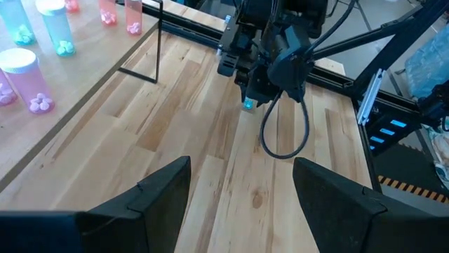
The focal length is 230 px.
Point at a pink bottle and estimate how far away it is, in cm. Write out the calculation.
Pixel: (19, 62)
Edges: (16, 87), (40, 71)
Size in the image = √((40 - 16)² + (87 - 71)²) = 29 px
True size ≈ 2.6 cm
Depth = focal length · true size / size in the image = 230 · 2.6 / 29 = 20.6 cm
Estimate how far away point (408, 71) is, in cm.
279.4
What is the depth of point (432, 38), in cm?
276.8
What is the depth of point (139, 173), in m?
0.373
